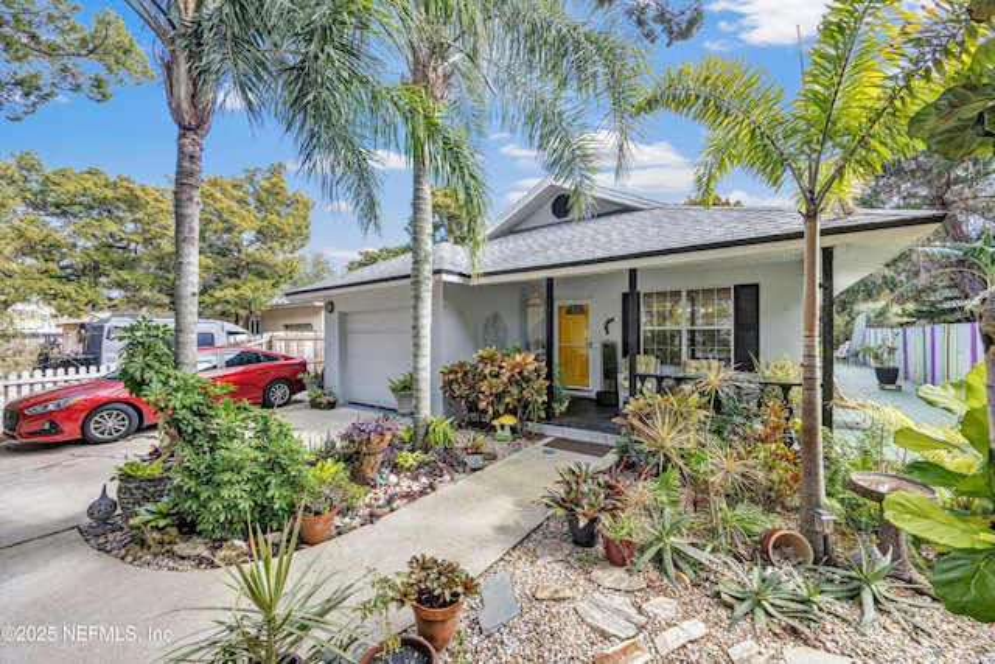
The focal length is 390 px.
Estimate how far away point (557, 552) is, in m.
3.392
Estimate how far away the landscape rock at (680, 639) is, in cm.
241.0
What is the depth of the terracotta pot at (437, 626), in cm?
230.9
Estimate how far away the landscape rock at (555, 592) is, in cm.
281.1
